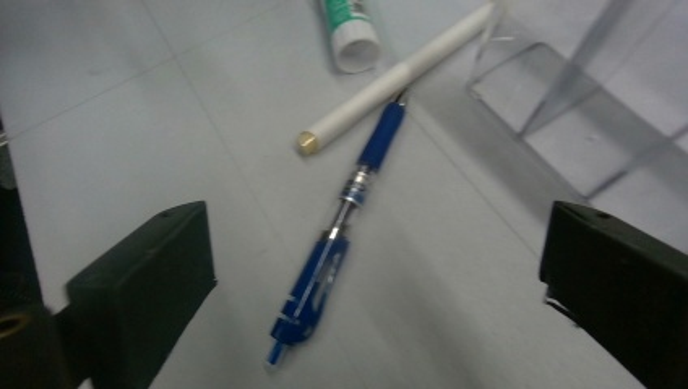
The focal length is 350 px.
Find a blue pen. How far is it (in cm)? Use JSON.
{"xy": [302, 312], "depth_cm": 14.3}
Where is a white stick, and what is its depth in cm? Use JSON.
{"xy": [348, 114], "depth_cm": 18.4}
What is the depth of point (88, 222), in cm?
18.0
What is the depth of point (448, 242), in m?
0.160
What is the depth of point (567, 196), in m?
0.164
